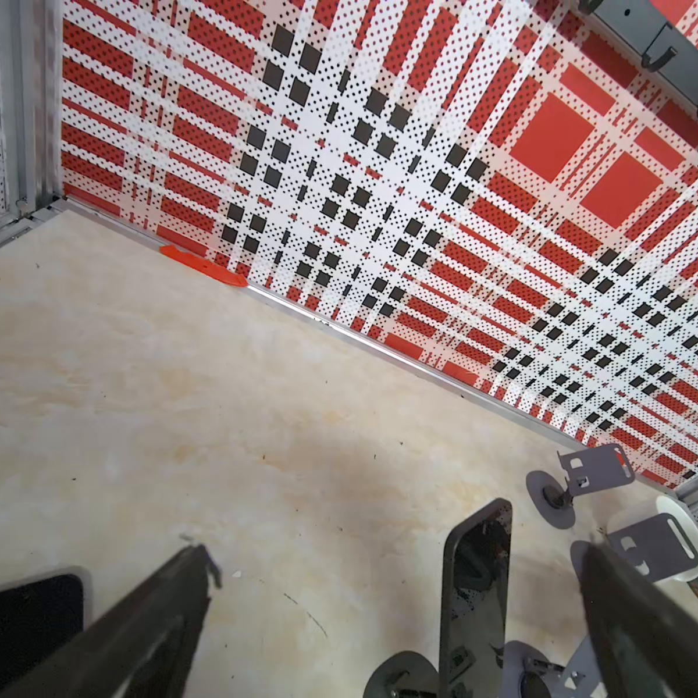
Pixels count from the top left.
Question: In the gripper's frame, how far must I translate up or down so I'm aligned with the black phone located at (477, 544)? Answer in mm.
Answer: down 127mm

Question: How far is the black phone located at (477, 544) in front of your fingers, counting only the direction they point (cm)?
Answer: 10.6cm

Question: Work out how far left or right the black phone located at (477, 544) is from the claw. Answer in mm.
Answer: right 54mm

